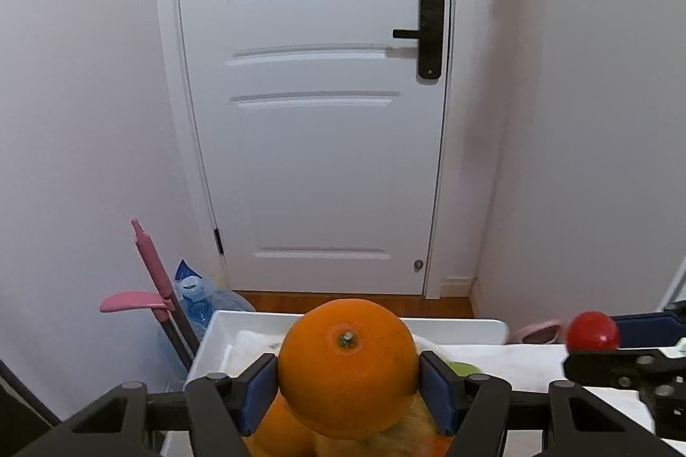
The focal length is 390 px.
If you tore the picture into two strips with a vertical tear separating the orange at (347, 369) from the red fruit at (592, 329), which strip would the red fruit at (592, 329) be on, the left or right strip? right
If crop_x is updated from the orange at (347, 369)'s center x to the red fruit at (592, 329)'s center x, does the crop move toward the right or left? right
